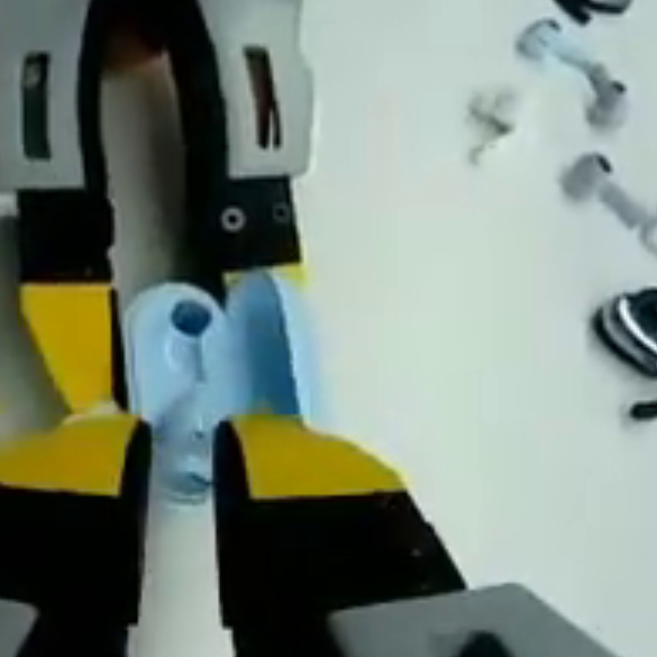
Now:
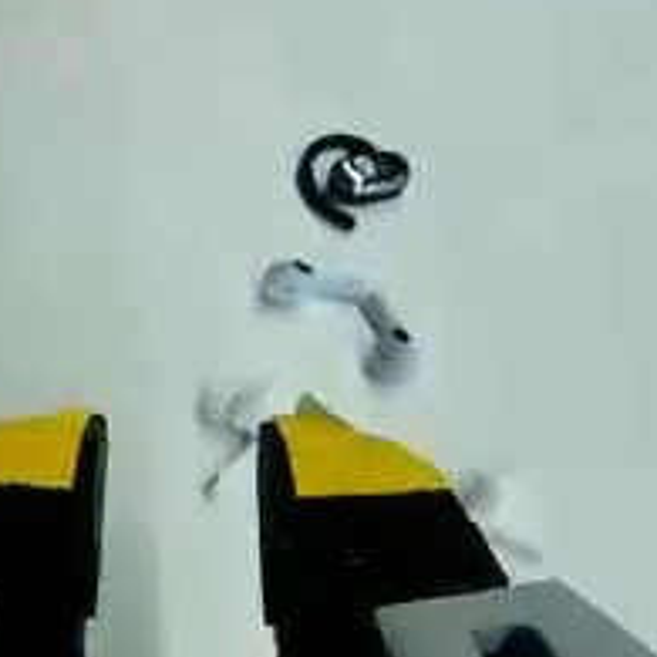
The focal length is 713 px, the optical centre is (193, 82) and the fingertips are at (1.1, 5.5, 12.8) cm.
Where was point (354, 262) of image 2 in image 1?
[586, 42]
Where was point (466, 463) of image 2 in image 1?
out of view
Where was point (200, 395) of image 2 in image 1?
[472, 97]
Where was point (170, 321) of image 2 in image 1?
[449, 50]
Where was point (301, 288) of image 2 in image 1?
[549, 45]
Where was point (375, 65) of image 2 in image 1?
out of view
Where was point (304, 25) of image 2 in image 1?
out of view
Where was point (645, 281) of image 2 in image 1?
out of view
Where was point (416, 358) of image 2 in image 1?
[627, 110]
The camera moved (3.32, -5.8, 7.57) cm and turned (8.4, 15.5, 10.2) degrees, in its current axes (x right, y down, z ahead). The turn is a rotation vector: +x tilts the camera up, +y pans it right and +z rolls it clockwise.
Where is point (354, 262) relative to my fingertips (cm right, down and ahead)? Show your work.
Match in image 1: (586, 42)
Lens distortion: too large to triangulate
Depth ≈ 23.5 cm
Right of the camera ≈ 5.5 cm
Down from the camera ≈ 6.2 cm
Offset = (right, down, depth) − fingertips = (5.5, 6.2, 23.5) − (1.1, 5.5, 12.8) = (4.4, 0.7, 10.7) cm
Between the fingers? no
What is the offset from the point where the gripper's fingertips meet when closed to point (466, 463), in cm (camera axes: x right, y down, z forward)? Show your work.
Match in image 1: out of view, so can't triangulate
Depth ≈ 17.5 cm
Right of the camera ≈ 7.9 cm
Down from the camera ≈ 11.1 cm
Offset = (right, down, depth) − fingertips = (7.9, 11.1, 17.5) − (1.1, 5.5, 12.8) = (6.8, 5.6, 4.7) cm
Between the fingers? no
